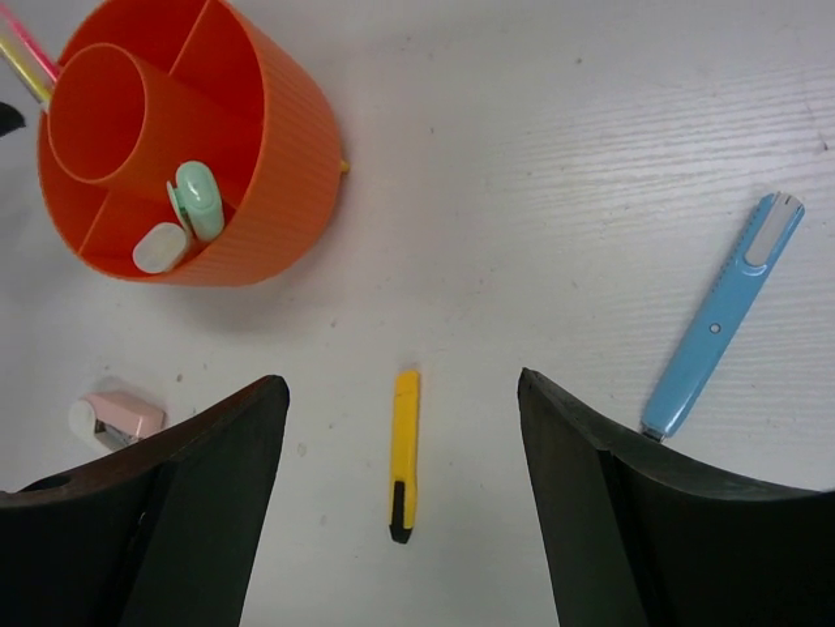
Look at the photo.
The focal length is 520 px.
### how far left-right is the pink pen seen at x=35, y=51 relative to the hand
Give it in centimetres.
Around 18.9 centimetres to the left.

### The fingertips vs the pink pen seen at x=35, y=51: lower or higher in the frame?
In the frame, the fingertips appear lower than the pink pen seen at x=35, y=51.

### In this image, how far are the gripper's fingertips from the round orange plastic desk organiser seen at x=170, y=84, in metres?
That's about 0.186 metres.

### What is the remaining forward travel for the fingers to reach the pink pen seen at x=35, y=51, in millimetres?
Still 190 millimetres.

